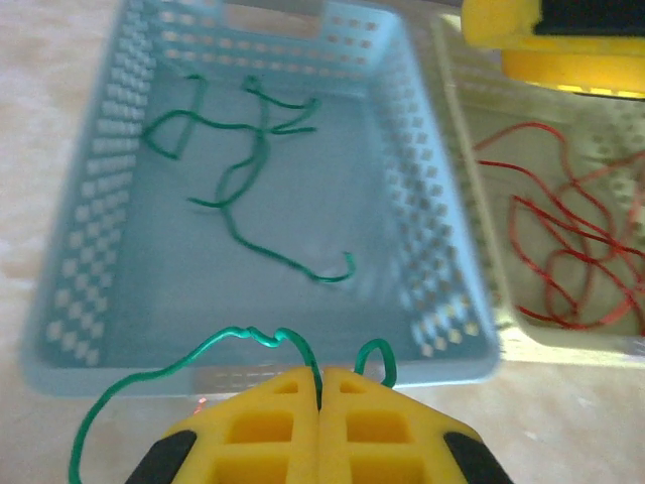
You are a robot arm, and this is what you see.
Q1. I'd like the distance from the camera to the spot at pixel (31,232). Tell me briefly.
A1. The spot at pixel (31,232) is at a depth of 25.5 centimeters.

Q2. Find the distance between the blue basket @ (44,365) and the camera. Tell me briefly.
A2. The blue basket @ (44,365) is at a depth of 15.0 centimeters.

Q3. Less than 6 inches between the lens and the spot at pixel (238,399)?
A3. yes

